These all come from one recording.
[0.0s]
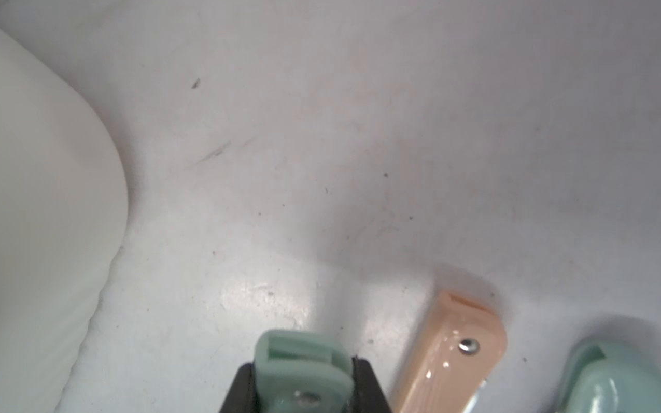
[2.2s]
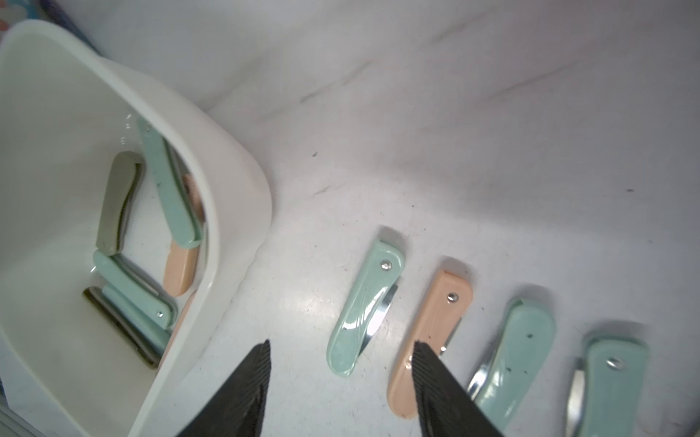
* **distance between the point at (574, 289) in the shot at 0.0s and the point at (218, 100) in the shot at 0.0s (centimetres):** 12
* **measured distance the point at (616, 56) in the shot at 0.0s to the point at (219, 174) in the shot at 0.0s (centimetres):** 11
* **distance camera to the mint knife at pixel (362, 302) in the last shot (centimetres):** 16
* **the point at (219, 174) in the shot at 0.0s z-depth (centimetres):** 12
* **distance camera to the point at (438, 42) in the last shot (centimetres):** 12
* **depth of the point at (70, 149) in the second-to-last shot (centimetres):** 9
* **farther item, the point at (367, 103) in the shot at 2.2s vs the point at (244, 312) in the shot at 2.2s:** point at (244, 312) in the shot at 2.2s
